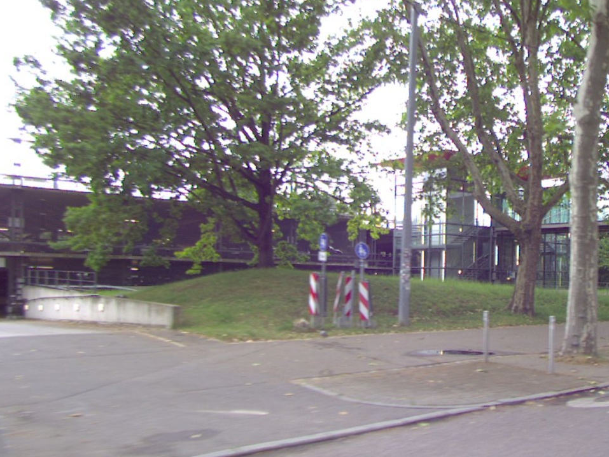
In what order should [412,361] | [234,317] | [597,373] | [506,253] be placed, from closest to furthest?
1. [597,373]
2. [412,361]
3. [234,317]
4. [506,253]

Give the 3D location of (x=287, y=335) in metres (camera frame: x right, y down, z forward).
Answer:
(-0.36, 2.33, 14.33)

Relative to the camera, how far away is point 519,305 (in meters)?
20.7

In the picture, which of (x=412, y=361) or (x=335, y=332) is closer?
(x=412, y=361)

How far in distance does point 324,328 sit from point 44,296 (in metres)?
17.3

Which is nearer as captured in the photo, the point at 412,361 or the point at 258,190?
the point at 412,361

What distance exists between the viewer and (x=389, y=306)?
64.4 ft

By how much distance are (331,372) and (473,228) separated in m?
37.7

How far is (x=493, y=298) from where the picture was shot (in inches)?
924

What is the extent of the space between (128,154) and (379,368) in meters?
15.8

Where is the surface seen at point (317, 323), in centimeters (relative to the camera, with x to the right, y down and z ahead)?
(35, 231, 1601)

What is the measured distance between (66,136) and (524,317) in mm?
15536

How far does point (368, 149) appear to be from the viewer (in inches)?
927

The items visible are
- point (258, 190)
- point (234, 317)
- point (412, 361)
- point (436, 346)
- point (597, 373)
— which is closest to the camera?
point (597, 373)

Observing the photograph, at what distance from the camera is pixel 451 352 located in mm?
11856

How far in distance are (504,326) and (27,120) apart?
50.6 ft

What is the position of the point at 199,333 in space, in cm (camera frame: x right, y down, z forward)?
(-232, 227, 1451)

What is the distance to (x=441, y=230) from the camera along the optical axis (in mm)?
45538

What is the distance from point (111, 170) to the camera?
25653 mm

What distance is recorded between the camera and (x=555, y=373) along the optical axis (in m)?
9.58

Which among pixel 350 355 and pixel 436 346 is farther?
pixel 436 346

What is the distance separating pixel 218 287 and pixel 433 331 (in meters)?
7.49

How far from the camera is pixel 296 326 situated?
15.5 metres
